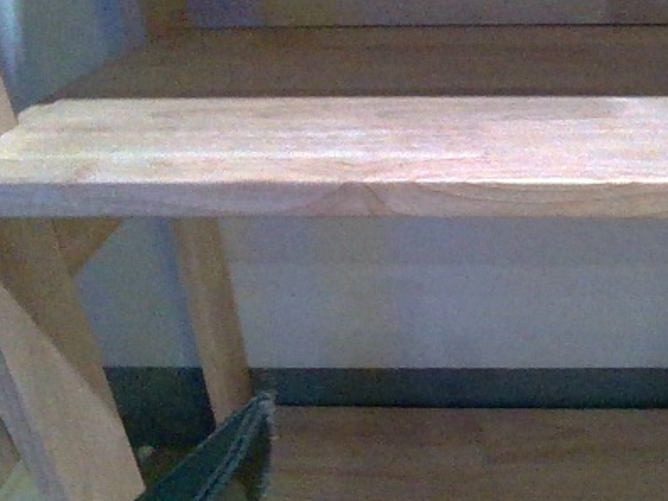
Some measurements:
Prompt: Tell me the along-axis distance from the gripper's tips to the bare wooden shelf board at (466, 149). Report lengths in inches.
Response: 8.3

